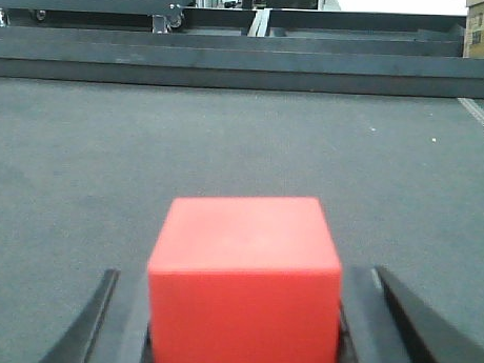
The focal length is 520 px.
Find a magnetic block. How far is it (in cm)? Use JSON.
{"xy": [244, 322], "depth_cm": 9.0}
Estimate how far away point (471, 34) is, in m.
1.088
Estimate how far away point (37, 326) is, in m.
0.440
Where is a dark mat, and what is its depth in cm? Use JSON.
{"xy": [60, 168], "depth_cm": 70.9}
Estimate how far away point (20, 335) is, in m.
0.431
